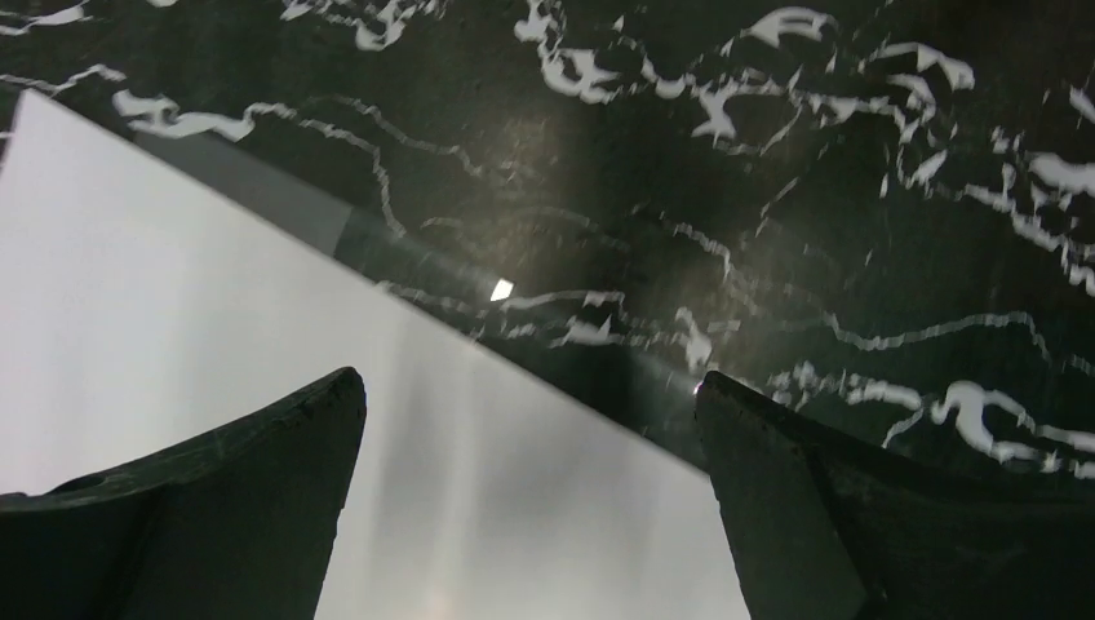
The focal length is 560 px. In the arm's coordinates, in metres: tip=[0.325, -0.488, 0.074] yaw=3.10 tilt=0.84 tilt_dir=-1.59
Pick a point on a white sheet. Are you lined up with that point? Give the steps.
White sheet: pixel (522, 517)
Spot straight below the gripper: (534, 359)
Offset right in the picture ≈ -0.005 m
Offset up in the picture ≈ -0.059 m
Picture right, in the arm's axes = (cos(yaw), sin(yaw)) = (cos(3.10), sin(3.10)) = (-0.999, 0.042)
Picture up, in the arm's axes = (-sin(yaw), cos(yaw)) = (-0.042, -0.999)
Move = offset right · picture right + offset up · picture up = -0.005 · (-0.999, 0.042) + (-0.059) · (-0.042, -0.999) = (0.007, 0.059) m
Goal = tip + move = (0.325, -0.488) + (0.007, 0.059) = (0.332, -0.429) m
Distance to move = √(0.007² + 0.059²) = 0.059 m
Lined up (within 0.02 m)? 0.059 ≥ 0.02, so no
